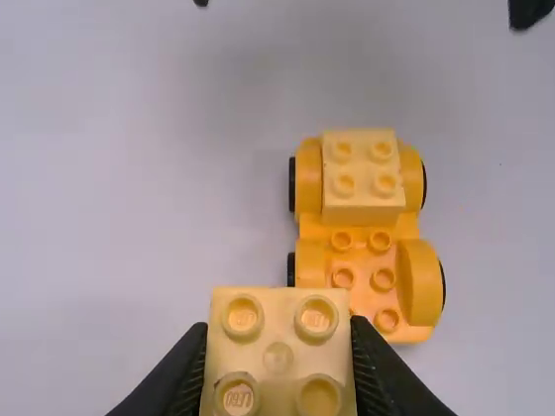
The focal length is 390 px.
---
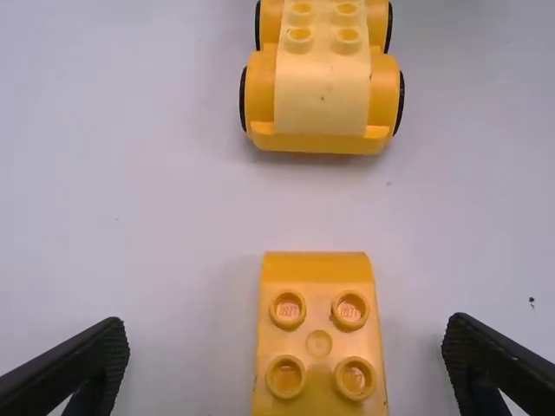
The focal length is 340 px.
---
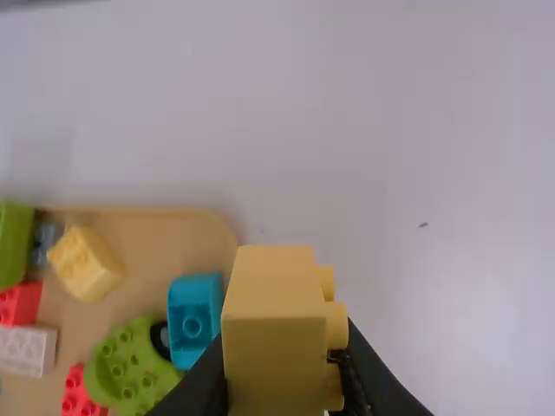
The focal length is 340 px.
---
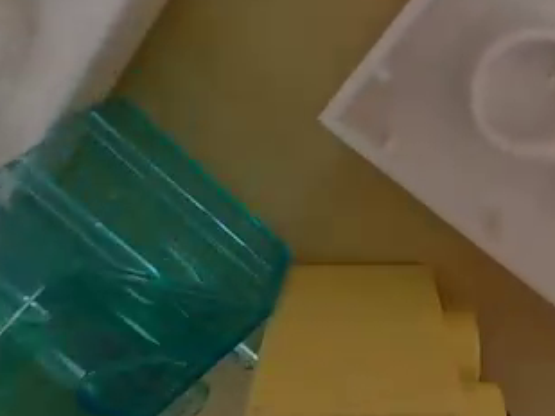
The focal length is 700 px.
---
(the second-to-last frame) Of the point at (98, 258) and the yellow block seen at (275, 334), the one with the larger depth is the point at (98, 258).
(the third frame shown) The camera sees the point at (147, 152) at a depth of 26 cm.
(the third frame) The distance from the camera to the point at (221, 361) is 7 cm.
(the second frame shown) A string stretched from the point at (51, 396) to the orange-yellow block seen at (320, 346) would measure 6 cm.
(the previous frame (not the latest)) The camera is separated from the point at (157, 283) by 25 cm.
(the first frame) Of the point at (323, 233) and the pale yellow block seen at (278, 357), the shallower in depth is the pale yellow block seen at (278, 357).
